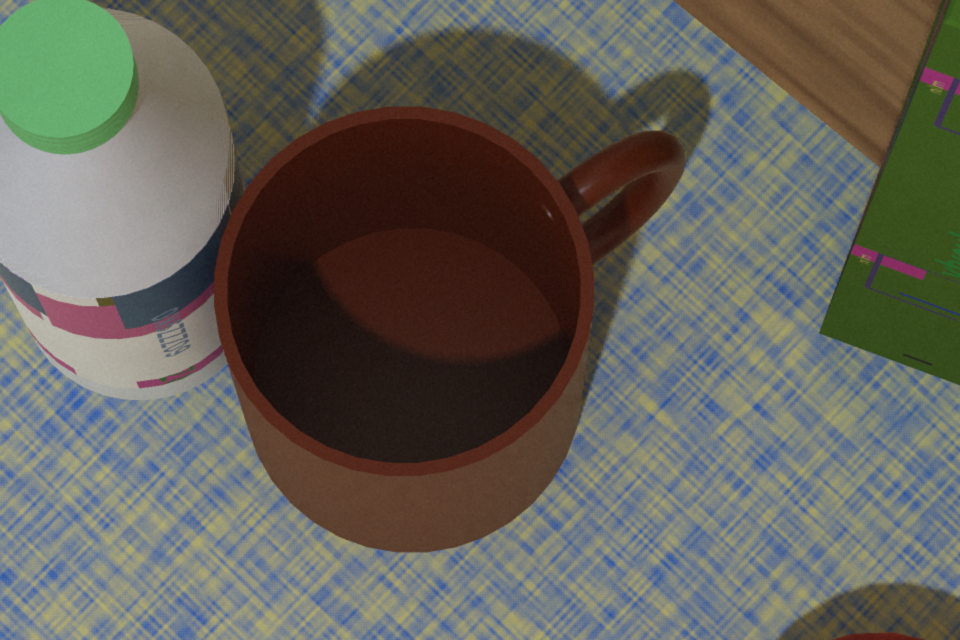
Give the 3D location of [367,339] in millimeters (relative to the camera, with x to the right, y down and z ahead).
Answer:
(-28, 5, 937)

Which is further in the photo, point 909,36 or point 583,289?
point 909,36

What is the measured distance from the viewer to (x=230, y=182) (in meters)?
0.830

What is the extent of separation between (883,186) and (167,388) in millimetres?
214

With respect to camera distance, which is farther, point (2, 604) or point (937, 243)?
point (2, 604)

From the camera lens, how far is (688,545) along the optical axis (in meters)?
0.929

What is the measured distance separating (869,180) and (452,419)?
123 millimetres

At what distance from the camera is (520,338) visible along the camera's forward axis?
3.073 ft

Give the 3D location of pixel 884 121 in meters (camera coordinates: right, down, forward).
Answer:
(0.103, -0.051, 0.953)

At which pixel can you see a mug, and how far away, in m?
(421, 316), 0.938 m

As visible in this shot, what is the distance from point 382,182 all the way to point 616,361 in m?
0.084

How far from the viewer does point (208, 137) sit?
2.654 ft

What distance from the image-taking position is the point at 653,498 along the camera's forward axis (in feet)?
3.057

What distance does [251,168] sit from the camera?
951 millimetres

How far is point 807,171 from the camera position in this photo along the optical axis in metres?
0.951

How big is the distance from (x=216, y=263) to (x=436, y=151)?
0.064 metres

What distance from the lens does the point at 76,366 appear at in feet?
2.990
